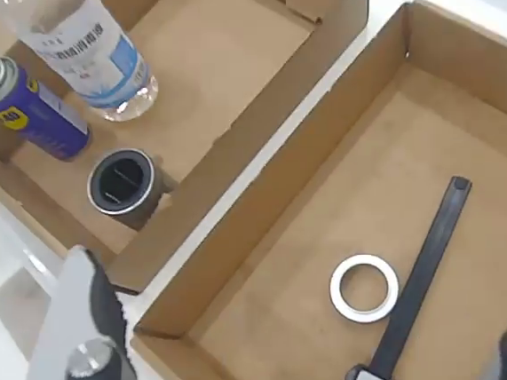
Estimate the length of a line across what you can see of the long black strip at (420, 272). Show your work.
Real size ≈ 16.1 cm
Endpoints: (378, 374), (461, 177)
Size in pixels = √((461 − 378)² + (374 − 177)²) = 214 px
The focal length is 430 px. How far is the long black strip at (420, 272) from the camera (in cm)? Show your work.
Distance = focal length × real size ÷ size in pixels = 430 × 16.1 ÷ 214 = 32.4 cm
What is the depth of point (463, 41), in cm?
31.7
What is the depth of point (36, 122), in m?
0.334
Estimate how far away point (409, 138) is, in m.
0.352
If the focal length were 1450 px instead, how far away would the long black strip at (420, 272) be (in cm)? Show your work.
Distance = focal length × real size ÷ size in pixels = 1450 × 16.1 ÷ 214 = 109.1 cm
